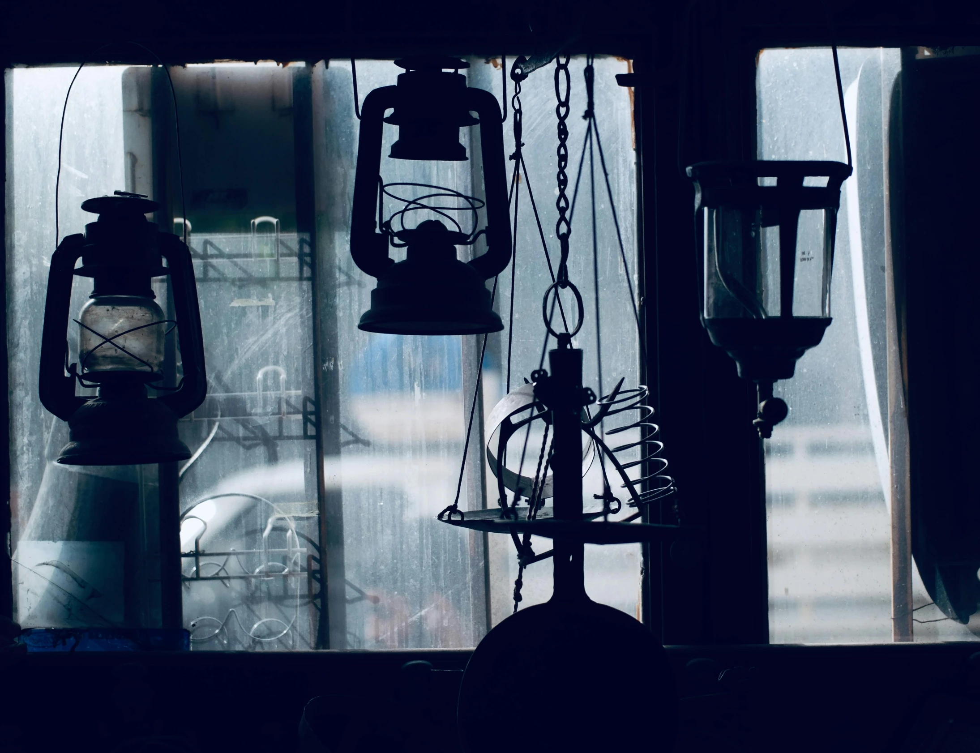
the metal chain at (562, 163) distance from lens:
48.5 inches
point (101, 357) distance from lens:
54.9 inches
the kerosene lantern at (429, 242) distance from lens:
47.3 inches
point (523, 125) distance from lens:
63.5 inches
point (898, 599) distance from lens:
63.4 inches
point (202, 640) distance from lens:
63.4 inches
